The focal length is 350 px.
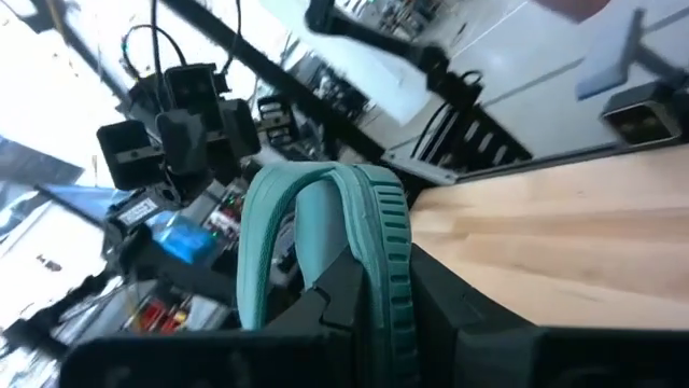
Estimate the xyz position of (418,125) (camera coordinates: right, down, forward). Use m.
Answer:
(0.773, -0.787, 3.817)

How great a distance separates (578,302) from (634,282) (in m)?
0.042

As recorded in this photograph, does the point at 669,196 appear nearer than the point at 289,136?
Yes

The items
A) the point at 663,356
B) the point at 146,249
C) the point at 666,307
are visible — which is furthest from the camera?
the point at 146,249

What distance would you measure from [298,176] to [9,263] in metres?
4.868

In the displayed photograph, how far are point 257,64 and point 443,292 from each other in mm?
661

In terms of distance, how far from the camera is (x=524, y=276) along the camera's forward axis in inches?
13.61

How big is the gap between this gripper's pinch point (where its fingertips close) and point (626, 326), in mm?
239

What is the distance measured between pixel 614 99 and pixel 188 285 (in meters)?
0.641

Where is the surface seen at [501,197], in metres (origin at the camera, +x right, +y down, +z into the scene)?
(0.204, 0.000, 0.461)

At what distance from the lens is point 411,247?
101mm

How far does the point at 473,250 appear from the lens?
0.443m

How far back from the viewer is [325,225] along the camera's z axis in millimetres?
128

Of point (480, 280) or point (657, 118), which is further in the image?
point (480, 280)

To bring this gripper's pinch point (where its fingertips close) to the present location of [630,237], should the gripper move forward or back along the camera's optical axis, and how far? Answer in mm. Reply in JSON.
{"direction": "forward", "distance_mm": 169}

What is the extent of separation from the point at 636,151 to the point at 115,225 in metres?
0.698

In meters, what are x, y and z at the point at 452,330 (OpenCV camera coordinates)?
(0.018, 0.023, 0.061)

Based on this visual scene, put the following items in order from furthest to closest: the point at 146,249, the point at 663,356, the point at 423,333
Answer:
the point at 146,249 > the point at 423,333 > the point at 663,356

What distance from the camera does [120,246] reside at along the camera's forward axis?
577 mm

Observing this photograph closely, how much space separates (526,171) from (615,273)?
0.668ft

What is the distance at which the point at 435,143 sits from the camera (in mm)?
748

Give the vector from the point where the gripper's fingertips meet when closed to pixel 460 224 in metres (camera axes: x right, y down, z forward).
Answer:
(0.153, 0.020, 0.397)

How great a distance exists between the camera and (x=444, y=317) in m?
0.065

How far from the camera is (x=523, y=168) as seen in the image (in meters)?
0.459

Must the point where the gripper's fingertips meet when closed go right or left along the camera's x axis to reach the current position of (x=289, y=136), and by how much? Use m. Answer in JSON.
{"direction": "left", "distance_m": 0.076}

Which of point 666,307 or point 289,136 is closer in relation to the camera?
point 666,307

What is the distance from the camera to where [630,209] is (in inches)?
11.57
